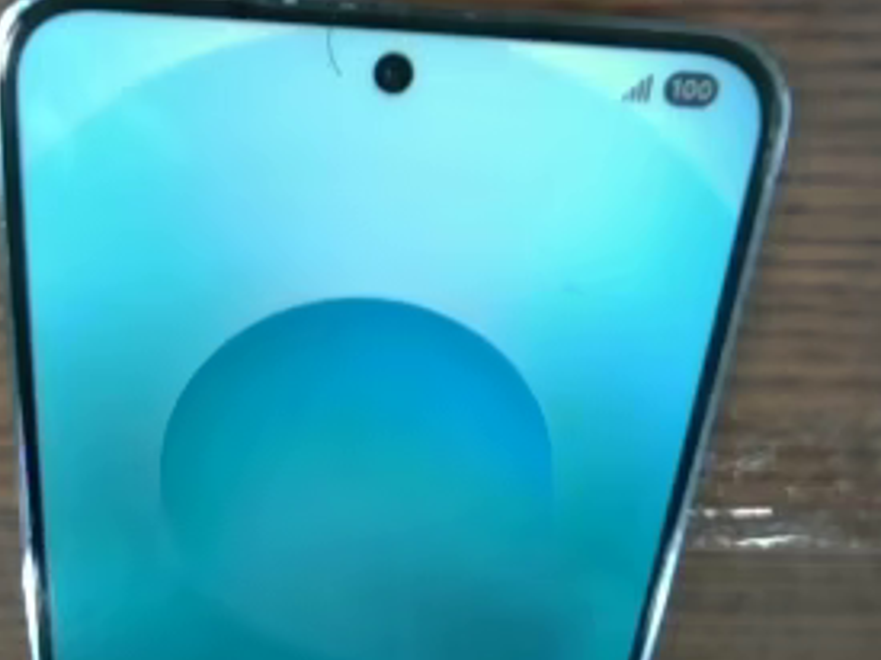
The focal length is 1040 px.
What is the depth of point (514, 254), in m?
0.097
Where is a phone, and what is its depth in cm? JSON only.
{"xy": [379, 216], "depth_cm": 9.6}
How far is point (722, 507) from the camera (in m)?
0.120
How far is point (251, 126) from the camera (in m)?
0.092
